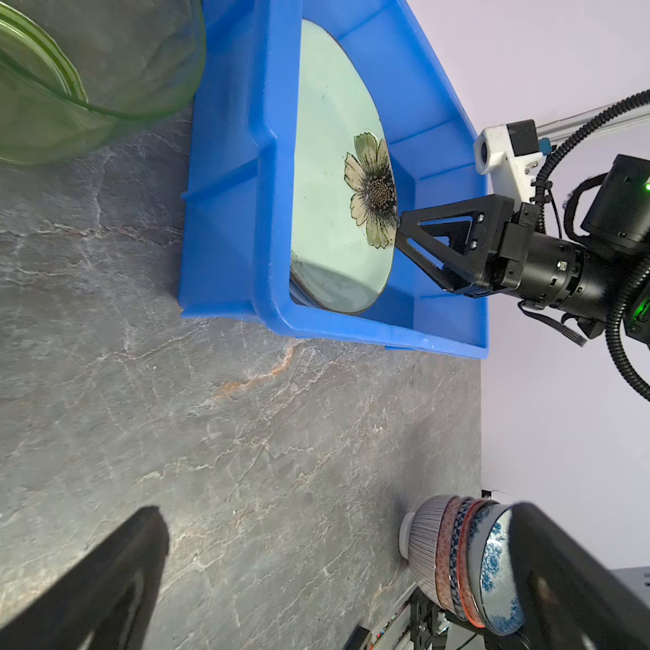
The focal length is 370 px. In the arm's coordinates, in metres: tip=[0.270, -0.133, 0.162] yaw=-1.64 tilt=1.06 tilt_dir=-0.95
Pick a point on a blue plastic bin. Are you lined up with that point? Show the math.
Blue plastic bin: pixel (234, 283)
Going straight down, the gripper lands at: (80, 454)
Gap right in the picture ≈ 0.042 m
Gap up in the picture ≈ 0.080 m
Picture right, in the arm's axes = (cos(yaw), sin(yaw)) = (cos(-1.64), sin(-1.64)) = (-0.069, -0.998)
Picture up, in the arm's axes = (-sin(yaw), cos(yaw)) = (0.998, -0.069)
Move = gap right × picture right + gap up × picture up = 0.042 × (-0.069, -0.998) + 0.080 × (0.998, -0.069) = (0.077, -0.047) m
New position = tip + move = (0.270, -0.133) + (0.077, -0.047) = (0.347, -0.180) m
Length of the move = √(0.077² + (-0.047)²) = 0.090 m
Lined up (within 0.02 m)? 0.090 ≥ 0.02, so no
